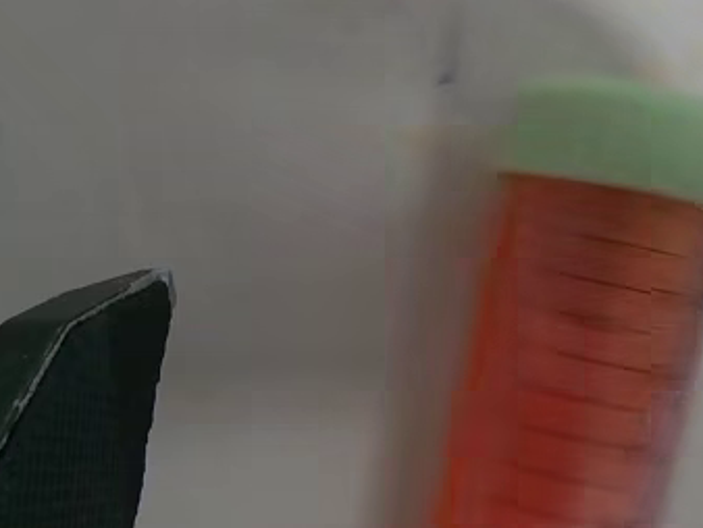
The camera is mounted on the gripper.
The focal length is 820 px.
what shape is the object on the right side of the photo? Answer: it's a cylinder, like a tube with a cap on top.
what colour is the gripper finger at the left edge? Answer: black, or very dark
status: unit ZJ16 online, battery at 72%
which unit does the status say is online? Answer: unit ZJ16
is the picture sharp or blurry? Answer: it's fairly blurry, especially on the right side.
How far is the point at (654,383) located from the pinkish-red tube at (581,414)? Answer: About 1 cm
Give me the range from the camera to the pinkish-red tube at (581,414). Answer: About 10 cm
